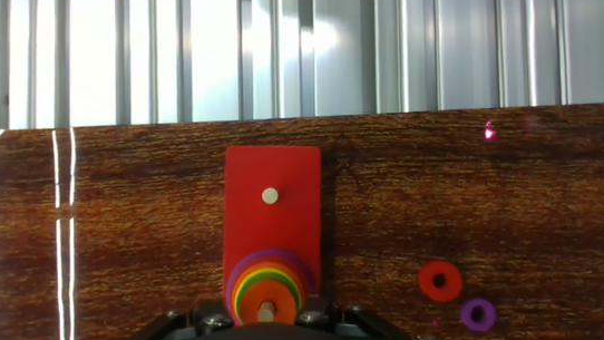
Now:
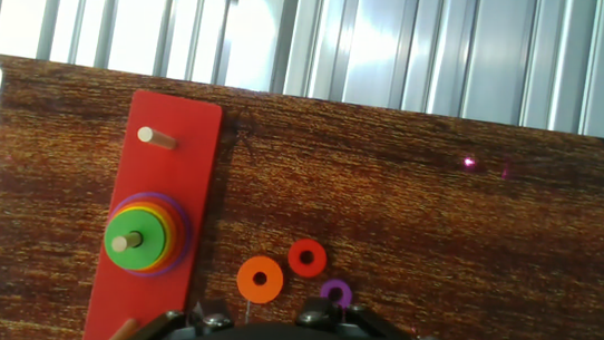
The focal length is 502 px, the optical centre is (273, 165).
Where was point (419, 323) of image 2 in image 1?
[568, 326]
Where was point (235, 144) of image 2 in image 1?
[338, 174]
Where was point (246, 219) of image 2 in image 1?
[365, 250]
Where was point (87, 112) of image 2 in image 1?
[180, 169]
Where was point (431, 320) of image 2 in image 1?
[579, 320]
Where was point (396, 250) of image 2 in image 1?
[529, 254]
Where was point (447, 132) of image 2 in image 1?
[557, 121]
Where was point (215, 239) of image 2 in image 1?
[337, 277]
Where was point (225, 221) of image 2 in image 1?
[344, 256]
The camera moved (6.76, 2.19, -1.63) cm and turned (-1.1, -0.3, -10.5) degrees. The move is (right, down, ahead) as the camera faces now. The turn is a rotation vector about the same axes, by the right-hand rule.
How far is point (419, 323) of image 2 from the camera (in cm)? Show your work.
In image 1: (568, 326)
Lens distortion: small
Without the rotation = (568, 326) rotated by (1.1, 0.3, 10.5) degrees = (536, 367)
Parallax in x = 536 - 419 = 117 px
Pixels from centre = 536 - 273 = 263 px
Depth = (focal length × move right - pixels from centre × move ahead) / parallax = (502 × 6.76 - 263 × (-1.63)) / 117 = (3393.52 - (-428.69)) / 117 = 3822.21 / 117 = 32.7 cm
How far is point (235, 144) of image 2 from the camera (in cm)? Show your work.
In image 1: (338, 174)
Lens distortion: small
Without the rotation = (338, 174) rotated by (1.1, 0.3, 10.5) degrees = (339, 176)
Parallax in x = 339 - 235 = 104 px
Pixels from centre = 339 - 273 = 66 px
Depth = (focal length × move right - pixels from centre × move ahead) / parallax = (502 × 6.76 - 66 × (-1.63)) / 104 = (3393.52 - (-107.58)) / 104 = 3501.1 / 104 = 33.7 cm
